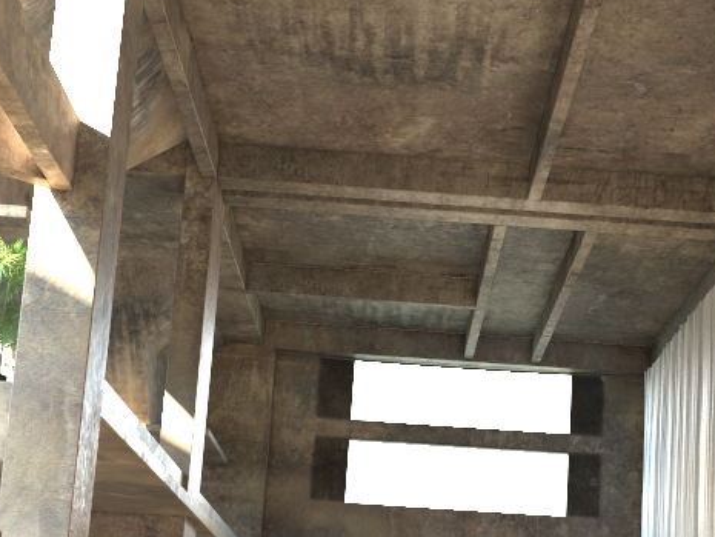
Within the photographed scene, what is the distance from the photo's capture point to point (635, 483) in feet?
92.2

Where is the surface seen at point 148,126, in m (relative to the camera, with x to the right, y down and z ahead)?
(-2.80, -1.86, 18.97)

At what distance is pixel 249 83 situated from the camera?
18.5 meters

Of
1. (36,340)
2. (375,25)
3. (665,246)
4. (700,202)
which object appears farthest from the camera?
(665,246)

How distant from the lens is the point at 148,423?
26057mm

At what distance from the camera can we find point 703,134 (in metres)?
18.7

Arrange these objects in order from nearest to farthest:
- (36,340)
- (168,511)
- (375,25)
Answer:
1. (36,340)
2. (375,25)
3. (168,511)

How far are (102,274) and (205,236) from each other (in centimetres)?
766

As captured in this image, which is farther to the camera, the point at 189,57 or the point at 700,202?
the point at 700,202

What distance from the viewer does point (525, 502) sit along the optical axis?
55.8 meters

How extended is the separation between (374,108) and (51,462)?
8.72 m

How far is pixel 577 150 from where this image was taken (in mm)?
19555

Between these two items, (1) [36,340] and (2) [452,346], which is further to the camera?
(2) [452,346]

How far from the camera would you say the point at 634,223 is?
20.6 meters

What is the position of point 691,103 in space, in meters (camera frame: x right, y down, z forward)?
(4.35, -2.12, 17.89)

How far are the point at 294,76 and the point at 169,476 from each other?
5.48 metres

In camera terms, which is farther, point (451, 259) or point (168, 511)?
point (451, 259)

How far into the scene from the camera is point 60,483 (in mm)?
11455

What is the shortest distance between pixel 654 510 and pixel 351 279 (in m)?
7.36

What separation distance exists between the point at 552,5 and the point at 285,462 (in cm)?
1481

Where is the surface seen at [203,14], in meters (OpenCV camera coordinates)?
(-1.80, -2.95, 16.84)

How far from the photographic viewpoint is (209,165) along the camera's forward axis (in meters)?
19.8

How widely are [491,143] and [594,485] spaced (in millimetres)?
11026
